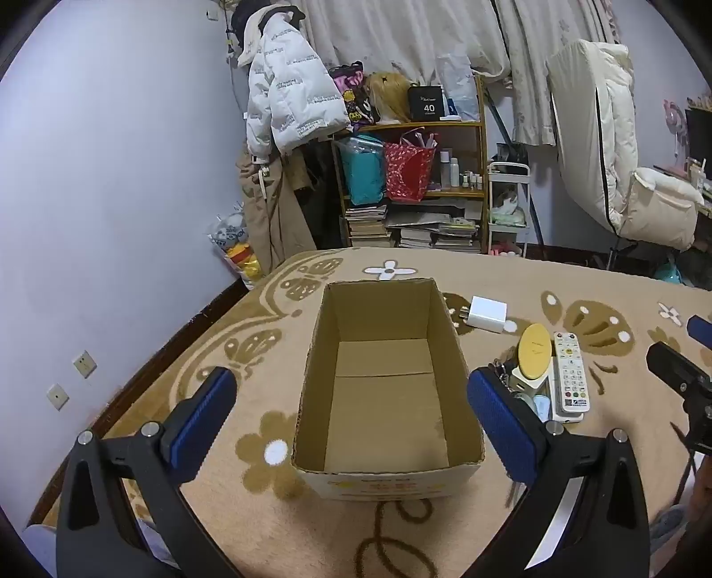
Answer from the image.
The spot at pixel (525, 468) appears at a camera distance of 56 mm.
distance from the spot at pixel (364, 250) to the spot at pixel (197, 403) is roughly 645 mm
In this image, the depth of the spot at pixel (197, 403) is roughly 75 mm.
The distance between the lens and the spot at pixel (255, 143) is 975 mm.
